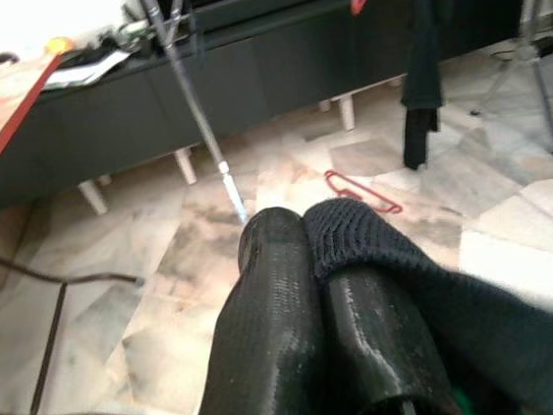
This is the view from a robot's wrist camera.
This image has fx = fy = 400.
### please estimate depth for the garment at (434, 289)
The garment at (434, 289) has a depth from the camera of 7.1 cm.

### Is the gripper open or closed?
Closed, or nearly so

### distance from the surface at (307, 288) to the surface at (185, 330)?
The distance separating the surface at (307, 288) and the surface at (185, 330) is roughly 111.1 cm.

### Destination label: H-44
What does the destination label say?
H-44

### In this picture, how far from the camera is the surface at (465, 177)?
Seen from the camera, the surface at (465, 177) lies at a depth of 131.5 cm.

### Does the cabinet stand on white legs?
Yes, the dark cabinet stands on white legs.

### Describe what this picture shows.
Two black gripper fingers hold dark knitted fabric above a marble-patterned floor, with a red hanger on the floor and a long dark cabinet on white legs behind.

### So is the surface at (504, 357) further from the camera than 3 cm, would you say?
yes

